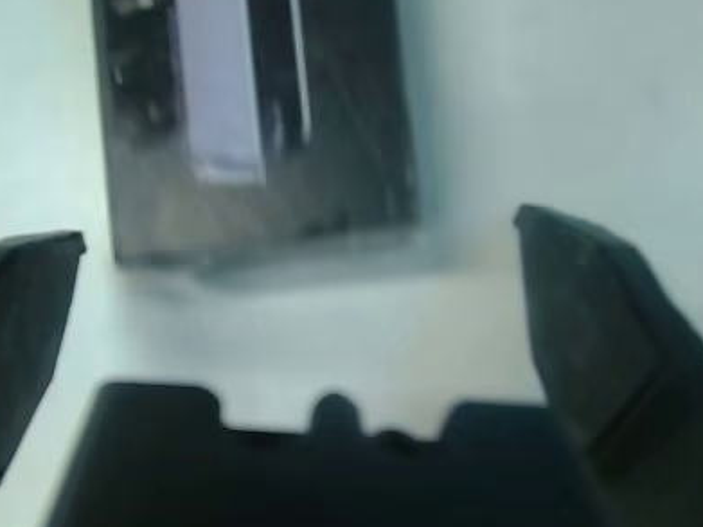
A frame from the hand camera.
Prompt: Determine whether pixel <87, 17> is located at a distance greater than 7 inches from the camera.
A. No B. Yes
Response: A.

Prompt: Using depth, how far is pixel <94, 274> from pixel <678, 159>?
A. 5 inches B. 8 inches
Response: A.

Prompt: How far does the camera sit from pixel <441, 292>? No need to be exact.
Response: 4 inches

